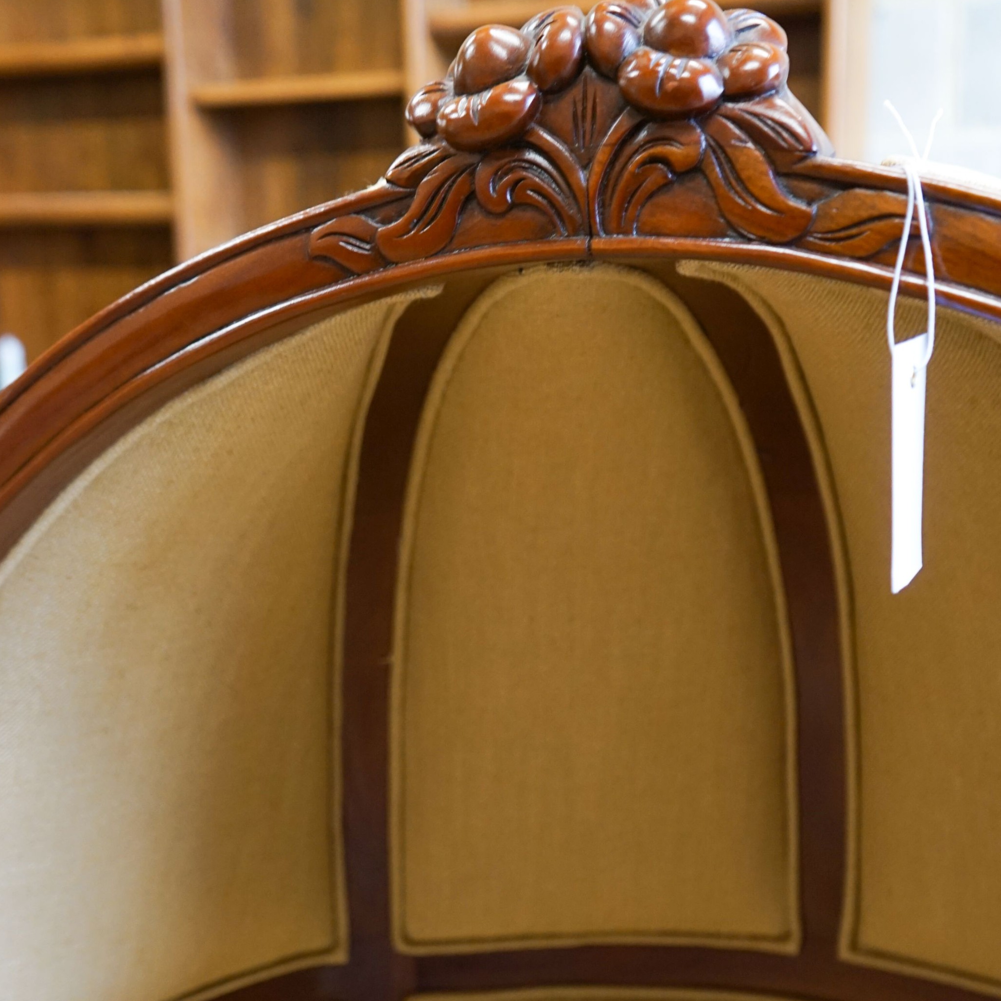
Q1. Estimate how far from the lens the wooden spine divider at 802,596 is. (in inches) Answer in a sentence.
A1. From the viewpoint of this photo, the wooden spine divider at 802,596 is 42.6 inches away.

Q2. Along the viewing direction, how far away is the carved floral motif at 614,140? (in inches) Answer in a sentence.
A2. The distance between the lens and the carved floral motif at 614,140 is 30.7 inches.

Q3. What's the distance to the white paper price tag at 908,379 from the camera position? (in inches) Answer in a sentence.
A3. The camera sees the white paper price tag at 908,379 at a depth of 30.2 inches.

Q4. So how far away from us is the spot at pixel 120,691 in this picture? (in inches) Answer in a sentence.
A4. The depth of the spot at pixel 120,691 is 40.4 inches.

Q5. Depth to the spot at pixel 478,795, please. (in inches) Answer in a sentence.
A5. Measured from the camera, the spot at pixel 478,795 is 46.2 inches away.

Q6. What's the z-distance of the spot at pixel 6,936 from the camera? (in inches) Answer in a sentence.
A6. The range from the camera to the spot at pixel 6,936 is 39.5 inches.

Q7. Is the spot at pixel 692,720 less than 28 inches out from the lens? Write 1 for yes and 0 for no.
A7. 0

Q8. what is distance between the carved floral motif at 614,140 and the white paper price tag at 908,379
(in inches) Answer in a sentence.
A8. Between the carved floral motif at 614,140 and the white paper price tag at 908,379, the distance is 5.6 inches.

